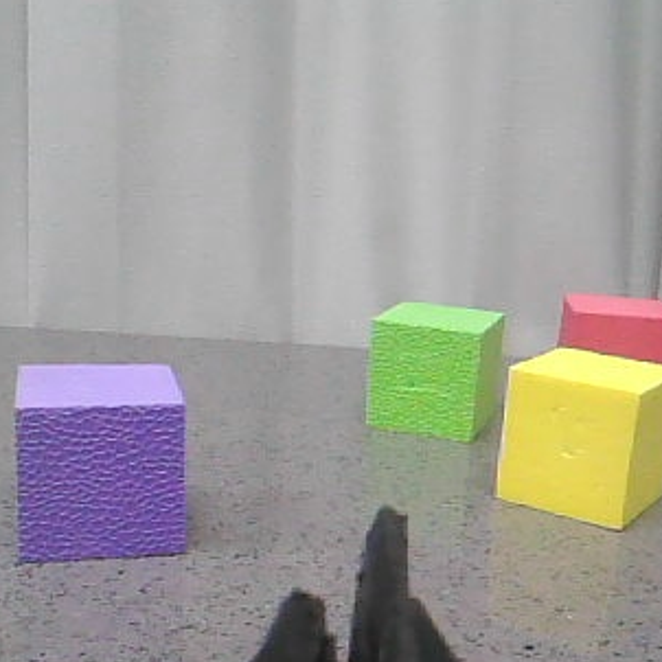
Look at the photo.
Give me the width of the purple cube, please.
=> 5.8cm
distance camera the purple cube
=> 38.8cm
